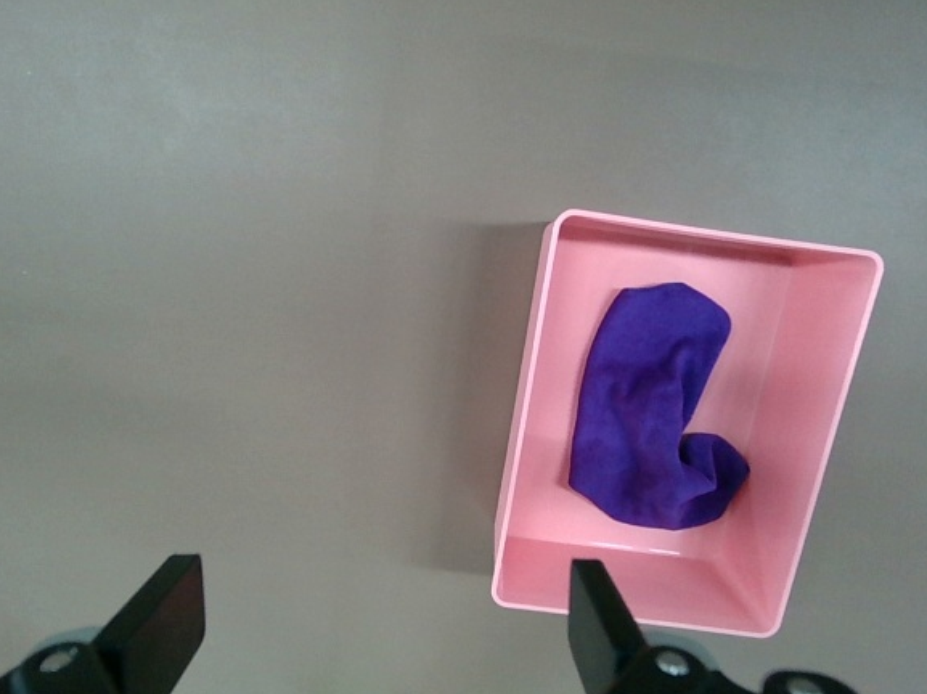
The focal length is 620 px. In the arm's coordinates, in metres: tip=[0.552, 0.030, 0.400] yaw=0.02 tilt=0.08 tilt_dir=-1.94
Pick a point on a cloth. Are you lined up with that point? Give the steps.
Cloth: pixel (649, 476)
Spot straight below the gripper: (431, 329)
Error right in the picture ≈ 0.195 m
Error up in the picture ≈ -0.132 m
Picture right, in the arm's axes = (cos(yaw), sin(yaw)) = (cos(0.02), sin(0.02)) = (1.000, 0.020)
Picture up, in the arm's axes = (-sin(yaw), cos(yaw)) = (-0.020, 1.000)
Move = error right × picture right + error up × picture up = 0.195 × (1.000, 0.020) + (-0.132) × (-0.020, 1.000) = (0.198, -0.128) m
Goal = tip + move = (0.552, 0.030) + (0.198, -0.128) = (0.750, -0.098) m
Distance to move = √(0.198² + (-0.128)²) = 0.236 m
Lined up (within 0.02 m)? 0.236 ≥ 0.02, so no
